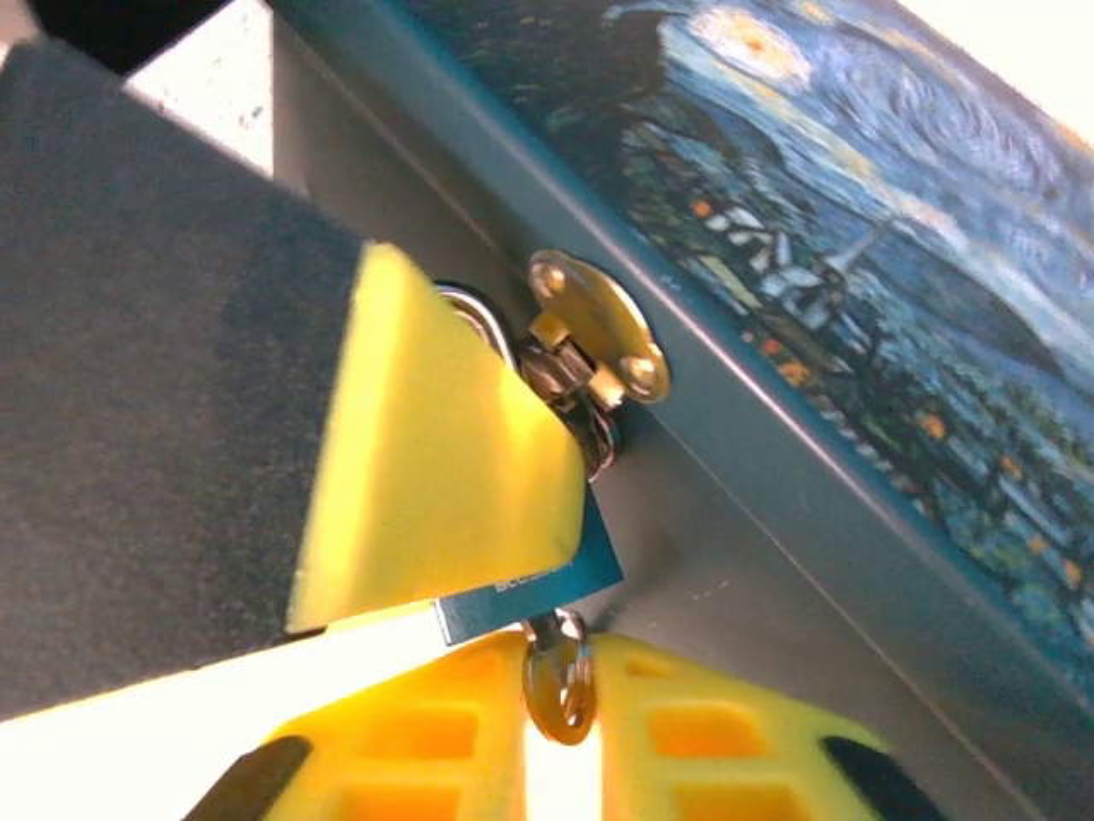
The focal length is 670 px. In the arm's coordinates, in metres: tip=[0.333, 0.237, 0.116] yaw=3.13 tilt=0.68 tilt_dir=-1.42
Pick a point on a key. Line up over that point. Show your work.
Key: at (558, 686)
Where the gripper would land: (559, 666)
Error right in the picture ≈ 0.002 m
Error up in the picture ≈ -0.001 m
Picture right, in the arm's axes = (cos(yaw), sin(yaw)) = (cos(3.13), sin(3.13)) = (-1.000, 0.012)
Picture up, in the arm's axes = (-sin(yaw), cos(yaw)) = (-0.012, -1.000)
Move = error right × picture right + error up × picture up = 0.002 × (-1.000, 0.012) + (-0.001) × (-0.012, -1.000) = (-0.002, 0.001) m
Goal = tip + move = (0.333, 0.237) + (-0.002, 0.001) = (0.331, 0.238) m
Distance to move = √((-0.002)² + 0.001²) = 0.002 m
Lined up to begin with (within 0.02 m)? 0.002 < 0.02, so yes
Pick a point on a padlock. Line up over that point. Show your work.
Padlock: at (513, 597)
Where the gripper would land: (559, 666)
Error right in the picture ≈ -0.003 m
Error up in the picture ≈ 0.010 m
Picture right, in the arm's axes = (cos(yaw), sin(yaw)) = (cos(3.13), sin(3.13)) = (-1.000, 0.012)
Picture up, in the arm's axes = (-sin(yaw), cos(yaw)) = (-0.012, -1.000)
Move = error right × picture right + error up × picture up = -0.003 × (-1.000, 0.012) + 0.010 × (-0.012, -1.000) = (0.003, -0.010) m
Goal = tip + move = (0.333, 0.237) + (0.003, -0.010) = (0.336, 0.227) m
Distance to move = √(0.003² + (-0.010)²) = 0.010 m
Lined up to begin with (within 0.02 m)? 0.010 < 0.02, so yes
